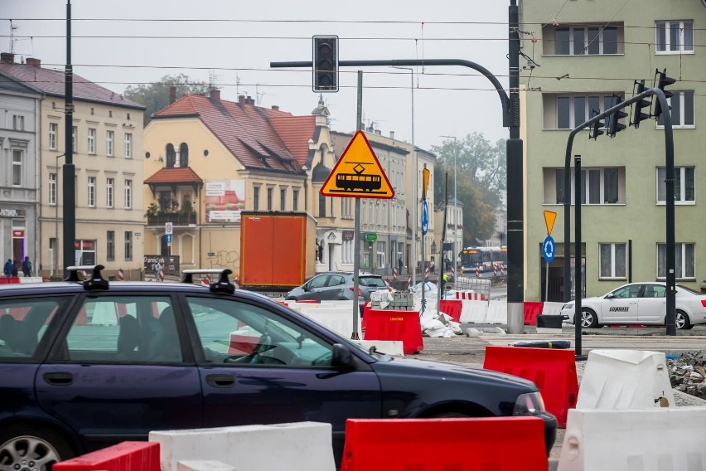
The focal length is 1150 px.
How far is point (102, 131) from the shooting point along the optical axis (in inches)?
3093

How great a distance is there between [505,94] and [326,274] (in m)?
13.2

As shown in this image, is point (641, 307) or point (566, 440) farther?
point (641, 307)

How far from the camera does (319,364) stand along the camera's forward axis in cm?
744

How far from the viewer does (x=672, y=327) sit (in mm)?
26016

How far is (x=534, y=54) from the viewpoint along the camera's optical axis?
4872cm

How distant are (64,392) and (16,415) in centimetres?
31

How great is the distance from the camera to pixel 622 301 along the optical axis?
3053cm

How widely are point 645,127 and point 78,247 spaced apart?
1595 inches

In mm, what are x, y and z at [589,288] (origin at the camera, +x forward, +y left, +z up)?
(47562, -9812, -2217)

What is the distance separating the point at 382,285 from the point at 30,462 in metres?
29.6

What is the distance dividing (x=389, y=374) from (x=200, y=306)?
130 cm

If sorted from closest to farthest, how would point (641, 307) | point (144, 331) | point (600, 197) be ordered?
point (144, 331)
point (641, 307)
point (600, 197)

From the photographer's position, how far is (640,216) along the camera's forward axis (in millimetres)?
47281

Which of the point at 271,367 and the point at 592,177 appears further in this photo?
the point at 592,177

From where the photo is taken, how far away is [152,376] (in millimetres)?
7086

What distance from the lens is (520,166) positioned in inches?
973

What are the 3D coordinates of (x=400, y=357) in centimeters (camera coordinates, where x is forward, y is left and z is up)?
(818, -34, -87)

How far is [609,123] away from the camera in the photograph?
27000mm

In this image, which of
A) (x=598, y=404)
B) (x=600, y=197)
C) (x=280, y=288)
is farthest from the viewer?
(x=600, y=197)

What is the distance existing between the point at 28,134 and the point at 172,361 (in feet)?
219

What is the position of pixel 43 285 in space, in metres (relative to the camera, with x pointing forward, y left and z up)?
(7.36, 1.99, -0.32)

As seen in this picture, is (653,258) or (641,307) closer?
(641,307)
